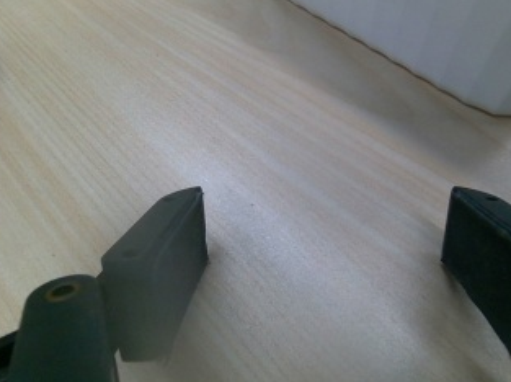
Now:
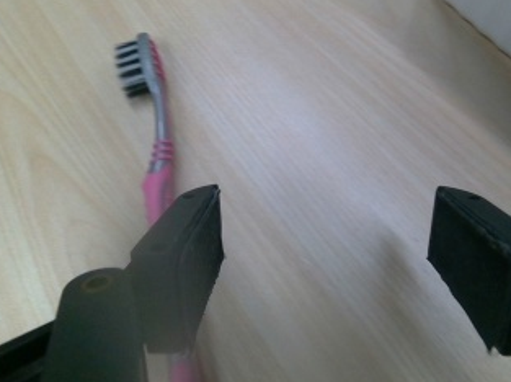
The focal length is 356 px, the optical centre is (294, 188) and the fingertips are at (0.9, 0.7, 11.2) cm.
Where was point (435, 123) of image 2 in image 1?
[271, 91]
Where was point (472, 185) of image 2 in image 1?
[313, 143]
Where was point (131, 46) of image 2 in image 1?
out of view
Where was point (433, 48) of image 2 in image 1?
[269, 30]
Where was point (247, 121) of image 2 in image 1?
[68, 110]
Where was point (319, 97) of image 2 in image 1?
[150, 80]
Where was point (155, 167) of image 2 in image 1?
out of view
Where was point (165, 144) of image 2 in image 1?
out of view
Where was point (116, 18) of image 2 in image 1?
out of view
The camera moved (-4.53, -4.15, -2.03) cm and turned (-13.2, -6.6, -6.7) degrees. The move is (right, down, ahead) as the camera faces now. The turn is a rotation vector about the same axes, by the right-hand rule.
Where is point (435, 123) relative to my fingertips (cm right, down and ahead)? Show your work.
In image 1: (271, 91)
Lens distortion: small
Without the rotation = (271, 91) rotated by (13.2, 6.6, 6.7) degrees = (330, -5)
Disparity in y = -5 - 123 = -128 px
Pixels from centre = -5 - 188 = -193 px
Depth = (focal length * move down - pixels from centre * move ahead) / disparity = (356 * (-4.15) - (-193) * (-2.03)) / (-128) = (-1477.4 - 391.79) / (-128) = -1869.19 / (-128) = 14.6 cm
Right of the camera = (x - centre x) * depth / focal length = (435 - 294) * 14.6 / 356 = 5.8 cm
Down from the camera = (y - centre y) * depth / focal length = (123 - 188) * 14.6 / 356 = -2.7 cm
Offset = (right, down, depth) - fingertips = (5.8, -2.7, 14.6) - (0.9, 0.7, 11.2) = (4.9, -3.4, 3.4) cm
Is that point where the fingertips would close? no
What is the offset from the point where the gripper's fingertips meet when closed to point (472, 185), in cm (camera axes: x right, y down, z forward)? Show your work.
In image 1: (313, 143)
Lens distortion: small
Without the rotation = (313, 143) rotated by (13.2, 6.6, 6.7) degrees = (368, 60)
Disparity in y = 60 - 185 = -125 px
Pixels from centre = 60 - 188 = -128 px
Depth = (focal length * move down - pixels from centre * move ahead) / disparity = (356 * (-4.15) - (-128) * (-2.03)) / (-125) = (-1477.4 - 259.84) / (-125) = -1737.24 / (-125) = 13.9 cm
Right of the camera = (x - centre x) * depth / focal length = (472 - 294) * 13.9 / 356 = 7.0 cm
Down from the camera = (y - centre y) * depth / focal length = (185 - 188) * 13.9 / 356 = -0.1 cm
Offset = (right, down, depth) - fingertips = (7.0, -0.1, 13.9) - (0.9, 0.7, 11.2) = (6.1, -0.8, 2.7) cm
Is that point where the fingertips would close? no
